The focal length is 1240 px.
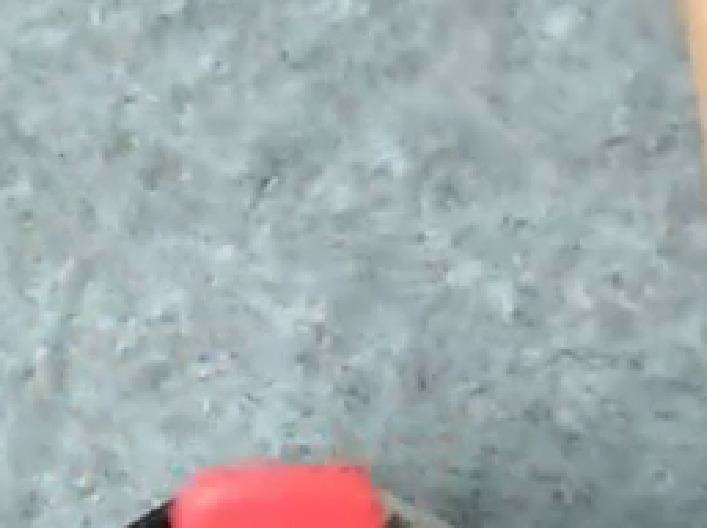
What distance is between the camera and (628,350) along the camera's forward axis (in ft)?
0.410

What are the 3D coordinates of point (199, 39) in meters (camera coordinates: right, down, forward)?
(-0.014, -0.021, 0.115)

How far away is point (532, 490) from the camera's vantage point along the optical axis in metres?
0.131

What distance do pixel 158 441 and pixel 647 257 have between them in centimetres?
5.4

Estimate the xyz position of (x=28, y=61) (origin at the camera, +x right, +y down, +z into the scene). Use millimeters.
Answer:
(-30, -19, 116)

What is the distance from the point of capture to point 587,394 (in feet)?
0.416

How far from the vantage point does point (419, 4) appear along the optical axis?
11.4cm

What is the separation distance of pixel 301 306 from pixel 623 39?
4.0 centimetres

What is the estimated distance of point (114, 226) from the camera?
4.80 inches

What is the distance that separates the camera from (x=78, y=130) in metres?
0.119

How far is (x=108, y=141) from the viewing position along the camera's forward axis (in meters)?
0.119

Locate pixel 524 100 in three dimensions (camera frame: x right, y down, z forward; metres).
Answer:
(0.016, -0.015, 0.117)

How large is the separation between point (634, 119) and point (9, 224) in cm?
6.1

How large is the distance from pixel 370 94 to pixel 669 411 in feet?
0.147

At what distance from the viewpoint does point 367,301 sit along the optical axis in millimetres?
124

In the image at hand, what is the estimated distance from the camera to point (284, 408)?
0.128 metres

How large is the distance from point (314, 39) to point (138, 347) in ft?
0.119
